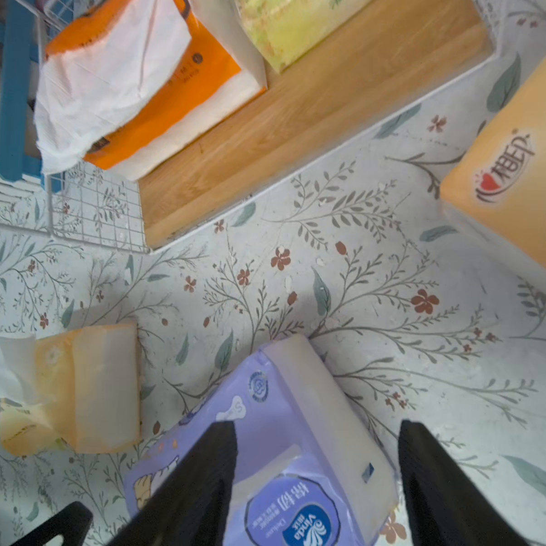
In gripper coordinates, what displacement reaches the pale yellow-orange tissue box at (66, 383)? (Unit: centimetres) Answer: 19.9 cm to the left, then 9.7 cm down, then 11.3 cm forward
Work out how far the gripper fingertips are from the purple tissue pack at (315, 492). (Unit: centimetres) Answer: 6.8 cm
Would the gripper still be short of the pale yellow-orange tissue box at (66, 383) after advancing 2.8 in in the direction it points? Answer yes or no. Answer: yes
